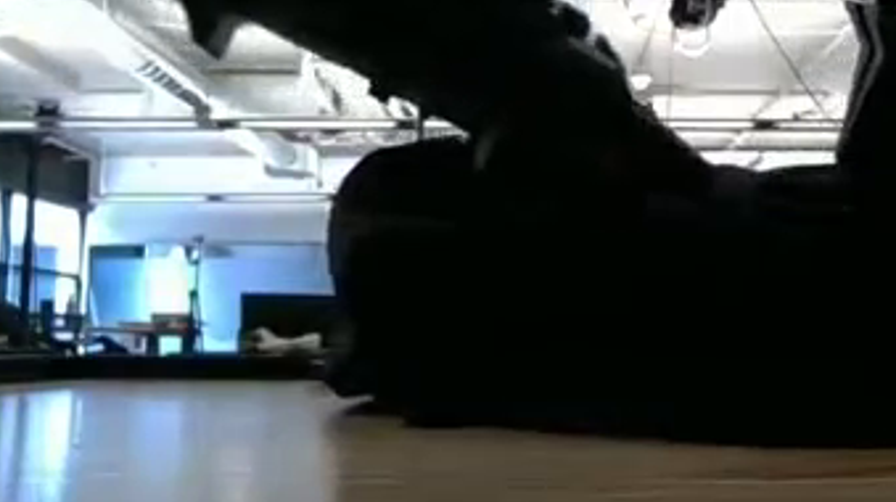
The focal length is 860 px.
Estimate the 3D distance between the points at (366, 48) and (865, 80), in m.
0.222
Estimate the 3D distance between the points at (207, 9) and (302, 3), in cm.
3.4
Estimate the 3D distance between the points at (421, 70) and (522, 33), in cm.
4.0
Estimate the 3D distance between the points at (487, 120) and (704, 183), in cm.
9.7
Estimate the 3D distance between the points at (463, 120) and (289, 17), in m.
0.074
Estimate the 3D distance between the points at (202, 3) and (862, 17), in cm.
28.0
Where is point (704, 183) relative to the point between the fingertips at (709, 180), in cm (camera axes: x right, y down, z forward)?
-0.4, 0.2, -0.9
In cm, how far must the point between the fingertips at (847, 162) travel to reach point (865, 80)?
3.9
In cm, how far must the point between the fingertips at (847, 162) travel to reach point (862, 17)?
6.6
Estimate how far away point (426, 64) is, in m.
0.322
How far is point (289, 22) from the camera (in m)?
0.320
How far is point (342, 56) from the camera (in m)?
0.329
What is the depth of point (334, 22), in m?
0.316
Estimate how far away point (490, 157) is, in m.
0.272
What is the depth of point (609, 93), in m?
0.262
